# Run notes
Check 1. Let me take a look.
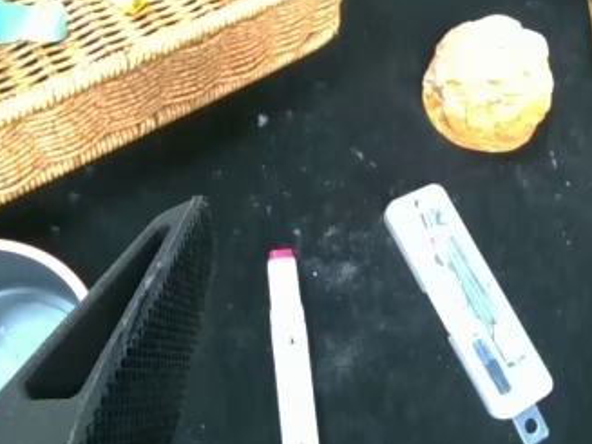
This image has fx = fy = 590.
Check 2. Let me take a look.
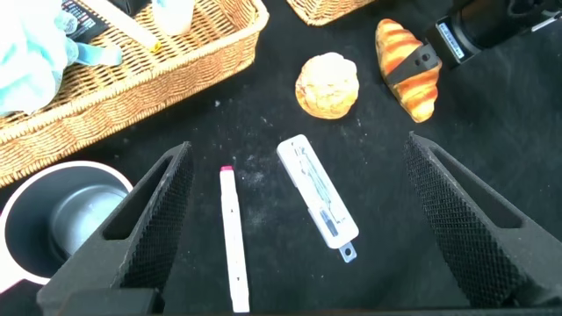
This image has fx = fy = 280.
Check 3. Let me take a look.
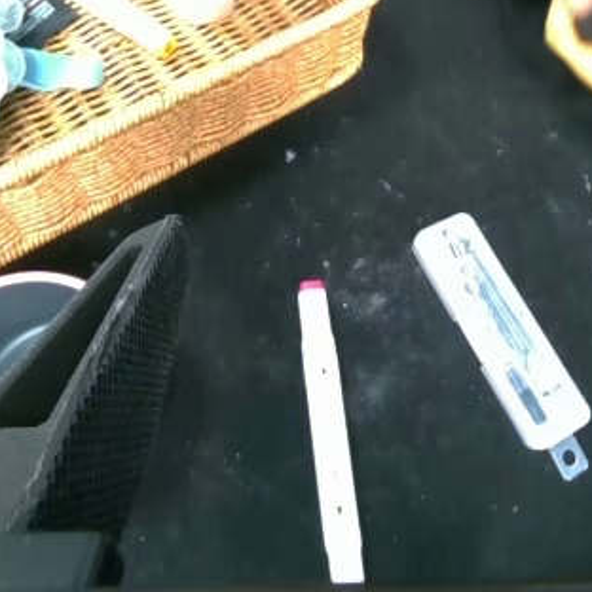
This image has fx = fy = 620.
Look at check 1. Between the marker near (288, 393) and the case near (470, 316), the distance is 9.9 cm.
